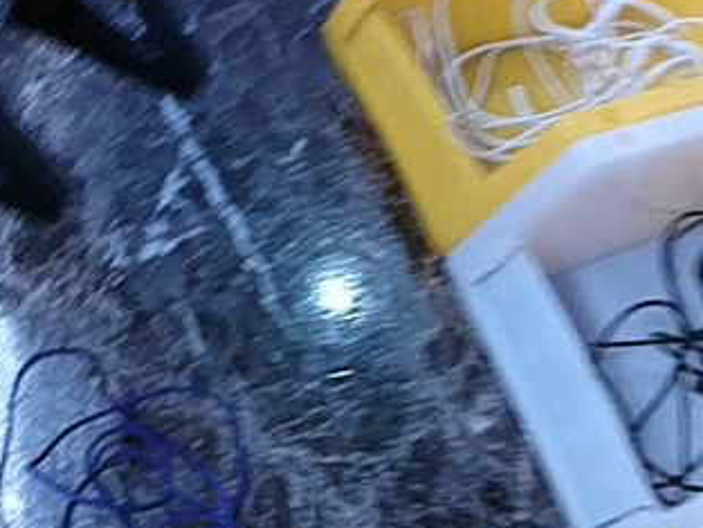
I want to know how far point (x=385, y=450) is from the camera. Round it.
26 cm
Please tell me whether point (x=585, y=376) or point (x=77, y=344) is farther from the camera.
point (x=77, y=344)
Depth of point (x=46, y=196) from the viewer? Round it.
17 cm
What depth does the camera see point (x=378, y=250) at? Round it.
30 cm
